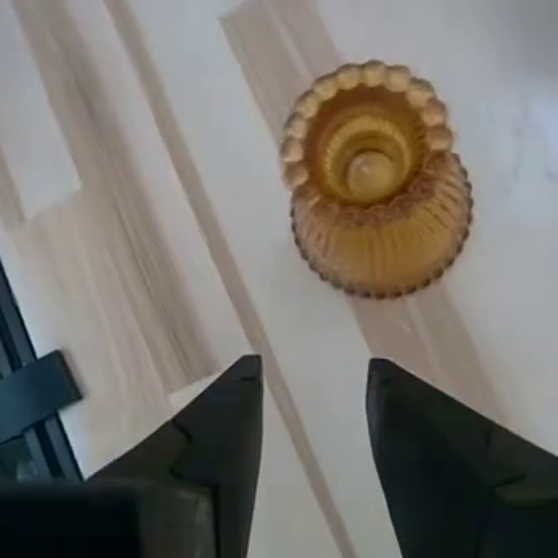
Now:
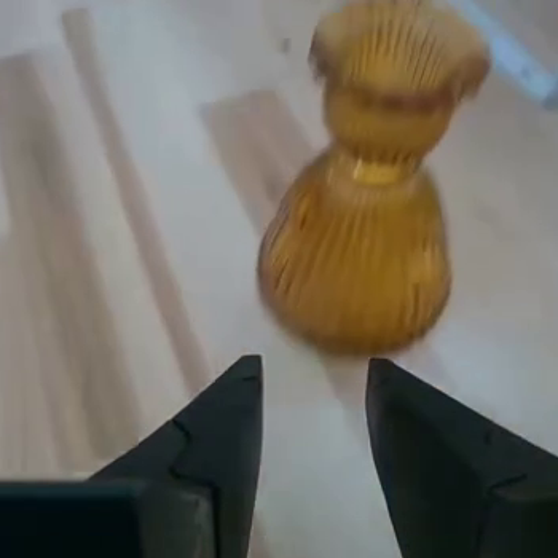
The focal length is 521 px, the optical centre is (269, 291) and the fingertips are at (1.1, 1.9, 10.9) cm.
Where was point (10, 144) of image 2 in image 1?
[58, 91]
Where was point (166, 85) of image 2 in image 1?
out of view
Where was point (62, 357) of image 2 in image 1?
[150, 309]
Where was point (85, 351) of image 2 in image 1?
[165, 304]
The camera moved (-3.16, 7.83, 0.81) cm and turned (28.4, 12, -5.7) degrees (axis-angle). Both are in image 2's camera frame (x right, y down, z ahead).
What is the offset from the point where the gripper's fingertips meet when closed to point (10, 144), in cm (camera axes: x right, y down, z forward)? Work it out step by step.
Same point in image 1: (58, 91)
Lens distortion: small
Without the rotation = (58, 91) rotated by (-28.4, -12, 5.7) degrees = (-53, 327)
Shift in y = 327 - 144 = 183 px
Pixels from centre = 327 - 291 = 36 px
Depth = (focal length * move down - pixels from centre * move ahead) / shift = (521 * 7.83 - 36 * 0.81) / 183 = (4079.43 - 29.16) / 183 = 4050.27 / 183 = 22.1 cm
Right of the camera = (x - centre x) * depth / focal length = (10 - 269) * 22.1 / 521 = -11.0 cm
Down from the camera = (y - centre y) * depth / focal length = (144 - 291) * 22.1 / 521 = -6.2 cm
Offset = (right, down, depth) - fingertips = (-11.0, -6.2, 22.1) - (1.1, 1.9, 10.9) = (-12.1, -8.1, 11.2) cm
Between the fingers? no
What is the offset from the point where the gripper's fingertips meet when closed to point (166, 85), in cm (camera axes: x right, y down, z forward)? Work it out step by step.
Same point in image 1: out of view, so can't triangulate
Depth ~ 23.9 cm
Right of the camera = (x - centre x) * depth / focal length = (166 - 269) * 23.9 / 521 = -4.7 cm
Down from the camera = (y - centre y) * depth / focal length = (85 - 291) * 23.9 / 521 = -9.4 cm
Offset = (right, down, depth) - fingertips = (-4.7, -9.4, 23.9) - (1.1, 1.9, 10.9) = (-5.8, -11.3, 13.0) cm
Between the fingers? no
